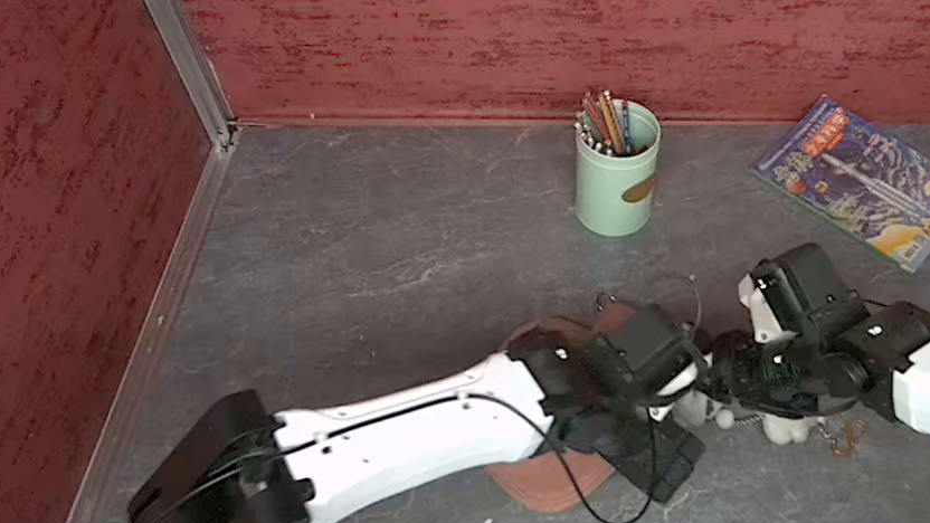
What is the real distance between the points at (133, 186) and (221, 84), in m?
0.23
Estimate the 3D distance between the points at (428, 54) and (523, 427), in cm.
74.5
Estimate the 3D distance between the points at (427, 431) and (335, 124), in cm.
83.8
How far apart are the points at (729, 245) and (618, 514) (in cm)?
39.4
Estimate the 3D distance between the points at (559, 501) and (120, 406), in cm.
56.5
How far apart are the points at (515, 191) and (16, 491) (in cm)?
66.2
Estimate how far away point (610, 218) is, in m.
1.10
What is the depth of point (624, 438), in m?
0.68
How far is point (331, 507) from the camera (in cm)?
45.7
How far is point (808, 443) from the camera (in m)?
0.91
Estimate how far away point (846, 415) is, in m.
0.94
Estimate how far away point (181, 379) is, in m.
0.97
